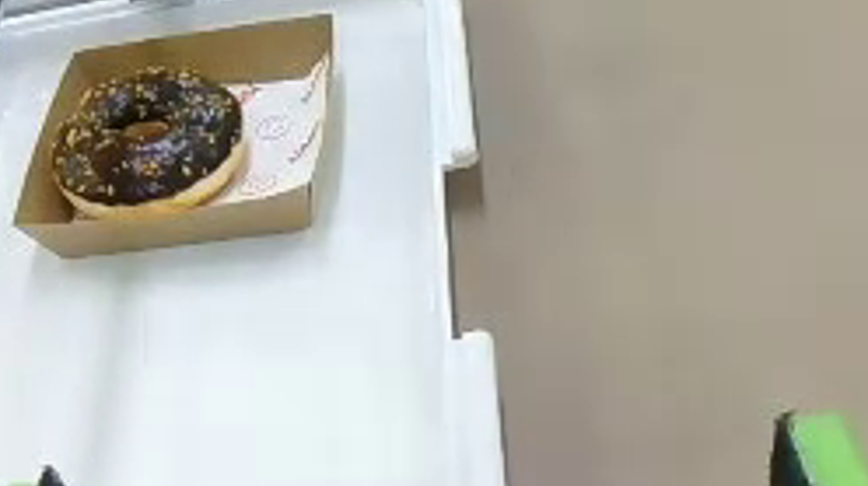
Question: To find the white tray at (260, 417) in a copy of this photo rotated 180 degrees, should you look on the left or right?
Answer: Right

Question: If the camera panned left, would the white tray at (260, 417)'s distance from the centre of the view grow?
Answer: No

